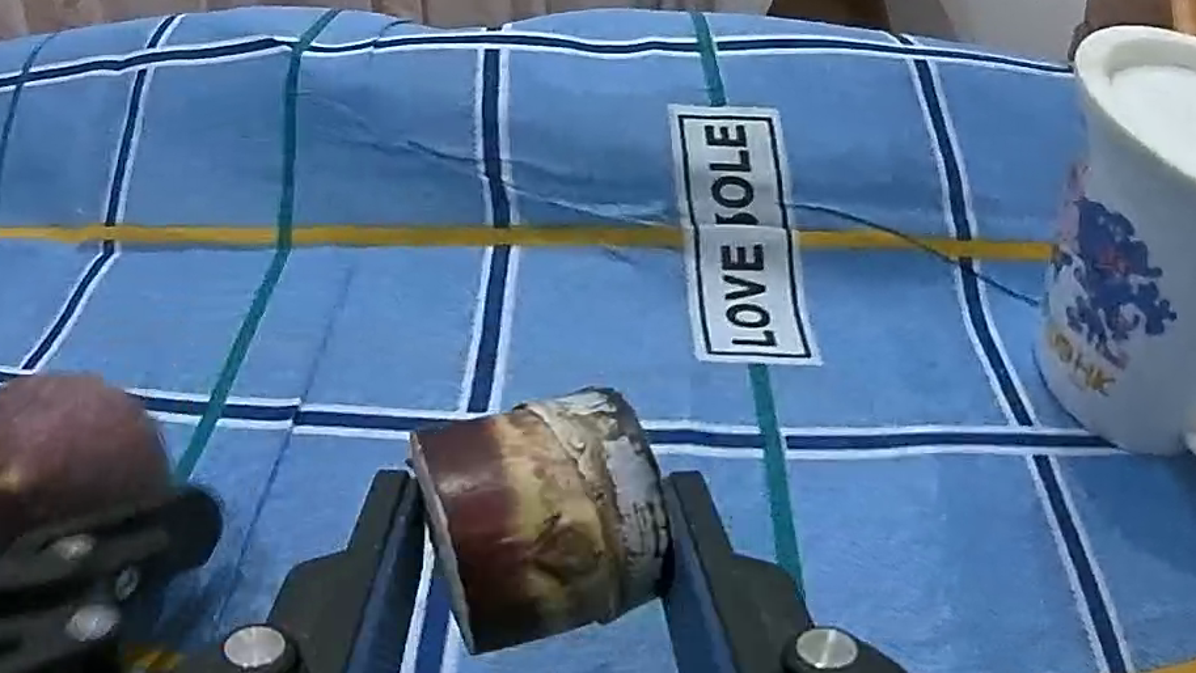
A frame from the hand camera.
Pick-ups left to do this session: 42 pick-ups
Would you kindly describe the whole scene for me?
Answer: A gripper holds a short brown and cream cylindrical chunk above a blue cloth with navy, white, green and yellow stripes. A white mug with a colourful print stands on the right, and a white label with black lettering is on the cloth. A blurry reddish-brown object is partly visible at the lower left, beside some dark hardware.
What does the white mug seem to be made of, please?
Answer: Glazed ceramic
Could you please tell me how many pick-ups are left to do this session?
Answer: There are 42 pick-ups left to do this session.
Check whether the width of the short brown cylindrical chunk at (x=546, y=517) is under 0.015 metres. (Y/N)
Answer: N
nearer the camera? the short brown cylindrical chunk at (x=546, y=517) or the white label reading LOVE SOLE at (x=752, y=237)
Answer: the short brown cylindrical chunk
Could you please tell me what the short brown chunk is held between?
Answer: The short brown chunk is held between the two dark jaws of the gripper.
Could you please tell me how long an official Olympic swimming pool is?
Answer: An official Olympic swimming pool is 50 metres long.
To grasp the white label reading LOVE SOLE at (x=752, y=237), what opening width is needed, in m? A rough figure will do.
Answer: about 0.04 metres
